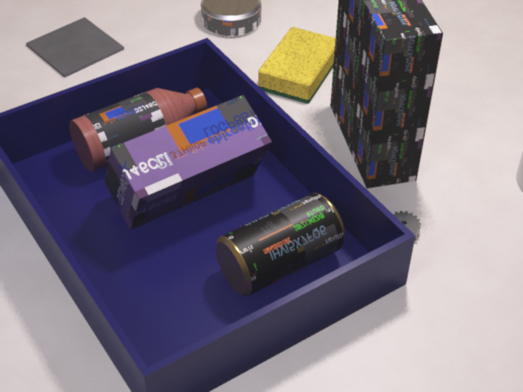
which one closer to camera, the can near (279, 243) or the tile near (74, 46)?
can
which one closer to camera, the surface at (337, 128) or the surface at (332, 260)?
surface at (332, 260)
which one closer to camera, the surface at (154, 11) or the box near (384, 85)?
box near (384, 85)
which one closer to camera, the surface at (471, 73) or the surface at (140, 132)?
surface at (140, 132)
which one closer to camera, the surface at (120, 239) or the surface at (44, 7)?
surface at (120, 239)
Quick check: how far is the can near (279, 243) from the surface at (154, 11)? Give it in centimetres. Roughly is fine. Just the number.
54
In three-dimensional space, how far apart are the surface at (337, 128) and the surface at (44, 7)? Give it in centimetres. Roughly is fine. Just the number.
49
